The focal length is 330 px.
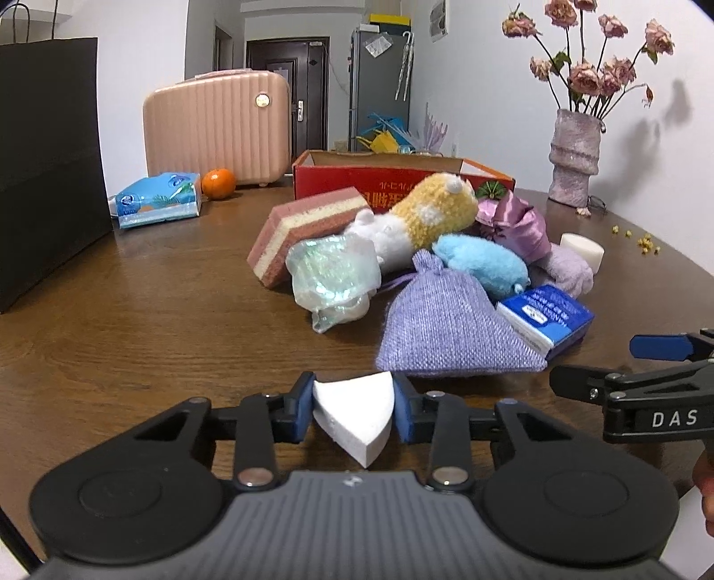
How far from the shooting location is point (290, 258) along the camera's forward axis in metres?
0.225

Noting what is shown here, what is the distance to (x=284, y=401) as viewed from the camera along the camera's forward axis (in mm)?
106

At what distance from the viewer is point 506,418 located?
84 millimetres

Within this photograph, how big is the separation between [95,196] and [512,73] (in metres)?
1.603

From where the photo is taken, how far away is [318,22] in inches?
137.13

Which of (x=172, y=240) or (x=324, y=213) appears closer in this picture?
(x=324, y=213)

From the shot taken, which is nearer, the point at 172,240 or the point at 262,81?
the point at 172,240

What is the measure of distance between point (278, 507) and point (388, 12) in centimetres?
421.4

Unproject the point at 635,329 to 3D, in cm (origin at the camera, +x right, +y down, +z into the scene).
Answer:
(27.1, 2.9, 23.7)

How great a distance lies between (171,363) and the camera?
194 millimetres

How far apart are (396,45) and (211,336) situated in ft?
10.887

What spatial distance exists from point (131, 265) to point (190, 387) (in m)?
0.233

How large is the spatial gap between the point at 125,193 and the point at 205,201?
0.164 m

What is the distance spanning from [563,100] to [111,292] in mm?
1358

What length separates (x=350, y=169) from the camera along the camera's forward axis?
1.408 feet

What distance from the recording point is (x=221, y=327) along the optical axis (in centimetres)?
23.1

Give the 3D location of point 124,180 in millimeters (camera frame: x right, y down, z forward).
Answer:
(-2114, -1080, 2391)

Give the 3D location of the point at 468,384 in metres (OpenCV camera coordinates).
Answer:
(0.068, 0.051, 0.187)

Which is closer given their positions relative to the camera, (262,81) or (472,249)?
(472,249)

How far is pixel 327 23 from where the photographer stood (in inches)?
137.98

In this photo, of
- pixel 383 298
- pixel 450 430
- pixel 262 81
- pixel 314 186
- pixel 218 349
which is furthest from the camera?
pixel 262 81

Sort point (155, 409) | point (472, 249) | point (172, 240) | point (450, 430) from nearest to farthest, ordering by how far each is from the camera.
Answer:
point (450, 430) → point (155, 409) → point (472, 249) → point (172, 240)

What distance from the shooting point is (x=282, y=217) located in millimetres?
233
